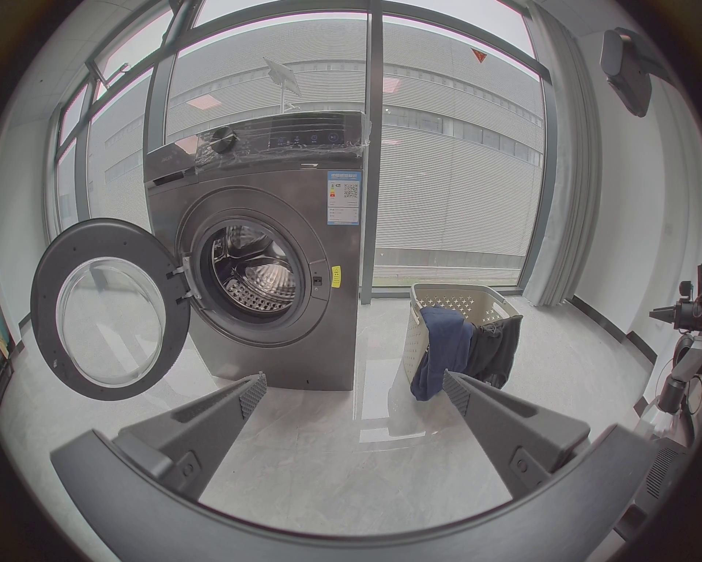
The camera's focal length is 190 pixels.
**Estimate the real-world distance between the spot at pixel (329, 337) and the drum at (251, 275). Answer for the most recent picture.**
29.6 cm

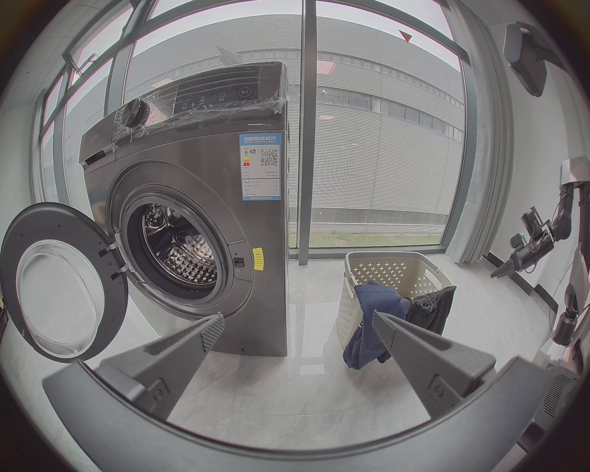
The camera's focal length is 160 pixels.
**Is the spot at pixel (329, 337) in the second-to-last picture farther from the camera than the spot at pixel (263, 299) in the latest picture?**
yes

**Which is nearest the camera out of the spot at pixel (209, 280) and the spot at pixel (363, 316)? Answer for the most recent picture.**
the spot at pixel (363, 316)

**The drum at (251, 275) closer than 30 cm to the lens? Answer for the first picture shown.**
no

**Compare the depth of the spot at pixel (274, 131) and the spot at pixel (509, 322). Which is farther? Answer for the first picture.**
the spot at pixel (509, 322)

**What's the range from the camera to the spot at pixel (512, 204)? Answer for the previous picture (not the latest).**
112.4 cm

